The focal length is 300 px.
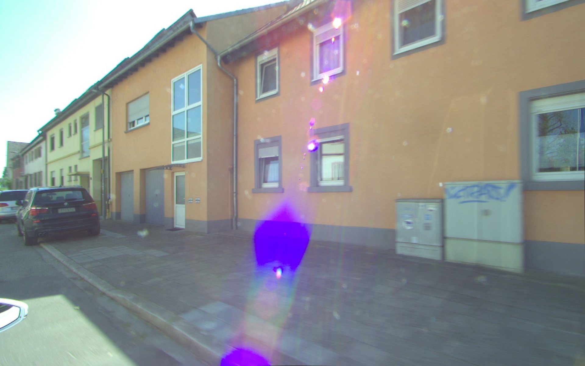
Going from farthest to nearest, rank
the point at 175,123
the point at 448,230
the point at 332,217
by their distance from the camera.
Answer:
the point at 175,123, the point at 332,217, the point at 448,230

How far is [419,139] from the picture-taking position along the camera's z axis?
633 centimetres

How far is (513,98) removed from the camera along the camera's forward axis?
5.27 m

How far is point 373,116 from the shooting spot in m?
7.01

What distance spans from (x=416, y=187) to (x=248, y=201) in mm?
5524

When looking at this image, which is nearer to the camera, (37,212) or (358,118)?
(358,118)

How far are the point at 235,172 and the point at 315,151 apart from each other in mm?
3345

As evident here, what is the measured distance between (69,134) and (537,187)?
26432 mm

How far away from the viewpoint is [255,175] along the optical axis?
386 inches

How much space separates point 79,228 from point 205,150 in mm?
4343

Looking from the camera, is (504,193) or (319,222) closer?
(504,193)

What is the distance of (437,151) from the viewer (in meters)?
6.09

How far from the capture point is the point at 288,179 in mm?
8848

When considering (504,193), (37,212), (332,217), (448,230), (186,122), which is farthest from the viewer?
(186,122)

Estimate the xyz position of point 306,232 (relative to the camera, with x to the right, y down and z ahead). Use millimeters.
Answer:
(375, 1165, 8287)

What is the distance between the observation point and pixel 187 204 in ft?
34.3

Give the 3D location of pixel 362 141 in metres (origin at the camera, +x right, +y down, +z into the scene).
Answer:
(1.67, -1.09, 7.20)

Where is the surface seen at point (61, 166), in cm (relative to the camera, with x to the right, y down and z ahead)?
(-1809, -165, 2339)

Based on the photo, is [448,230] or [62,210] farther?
[62,210]

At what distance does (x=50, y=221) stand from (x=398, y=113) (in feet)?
32.3

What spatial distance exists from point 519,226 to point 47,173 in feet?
115

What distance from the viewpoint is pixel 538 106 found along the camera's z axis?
5.19 metres

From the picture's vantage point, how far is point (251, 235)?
9.15 m
